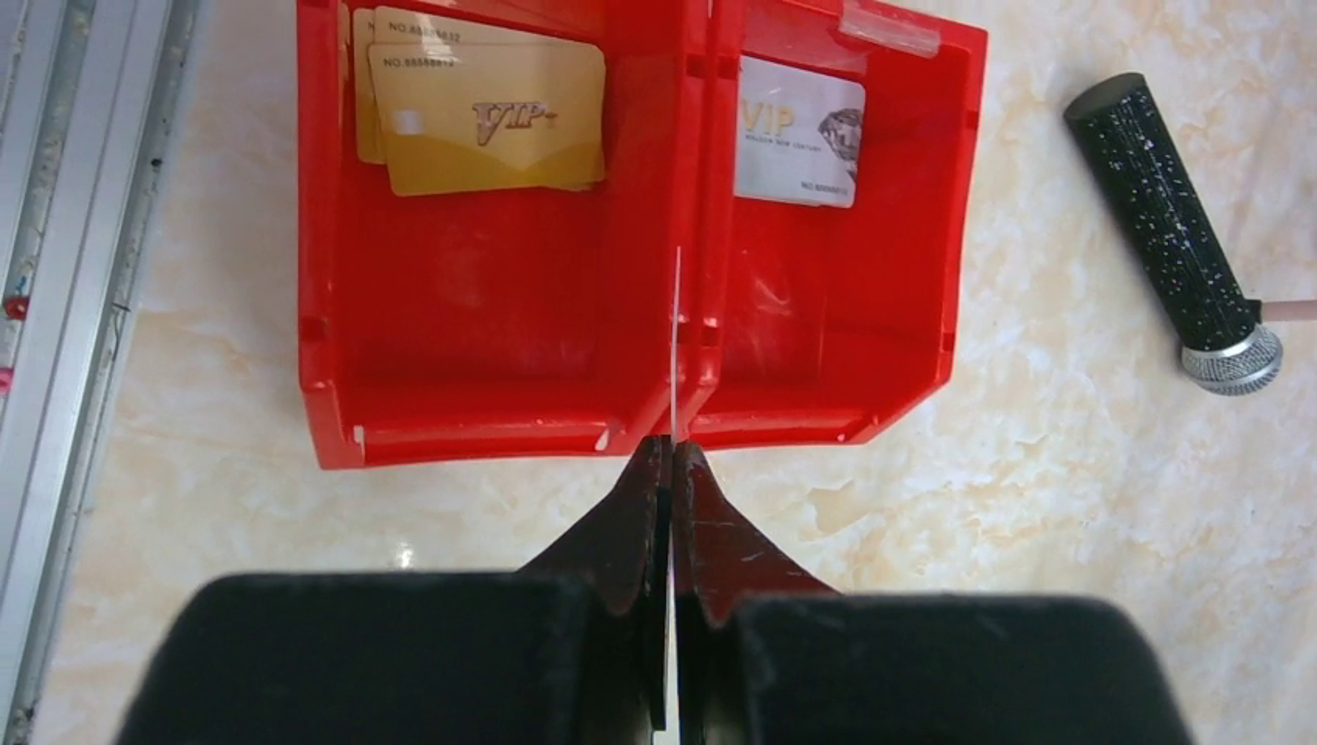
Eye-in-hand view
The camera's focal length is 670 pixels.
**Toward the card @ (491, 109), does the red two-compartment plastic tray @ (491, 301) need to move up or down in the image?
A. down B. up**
B.

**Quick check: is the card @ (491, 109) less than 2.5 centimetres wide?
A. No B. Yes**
A.

